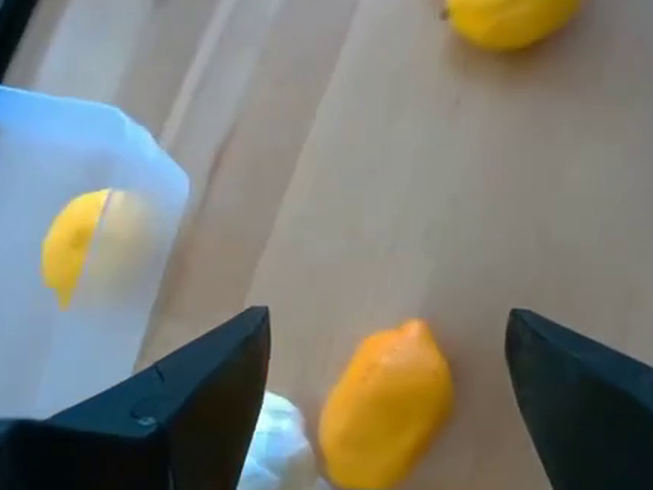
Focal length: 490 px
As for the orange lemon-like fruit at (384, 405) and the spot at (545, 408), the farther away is the orange lemon-like fruit at (384, 405).
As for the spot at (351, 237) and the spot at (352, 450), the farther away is the spot at (351, 237).
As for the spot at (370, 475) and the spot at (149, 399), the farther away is the spot at (370, 475).
